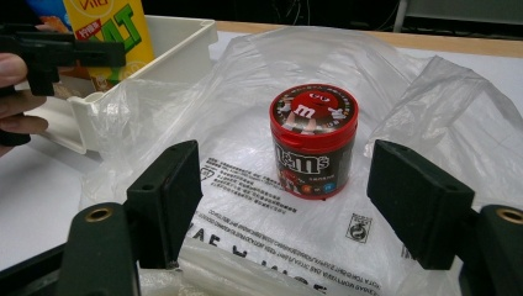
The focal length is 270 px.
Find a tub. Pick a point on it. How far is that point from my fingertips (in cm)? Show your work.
Where the fingertips would meet: pixel (282, 163), depth ~ 11.2 cm
Tub: pixel (313, 141), depth ~ 17.7 cm
Ahead = object depth - fingertip depth = 17.7 - 11.2 = 6.5 cm
Right of the fingertips ~ 2.6 cm
Down from the fingertips ~ -1.1 cm
Distance = sqrt(ahead**2 + right**2 + down**2) = sqrt(6.5**2 + 2.6**2 + (-1.1)**2) = 7.1 cm
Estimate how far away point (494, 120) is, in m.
0.154
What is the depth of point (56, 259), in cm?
6.1
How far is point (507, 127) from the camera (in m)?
0.150
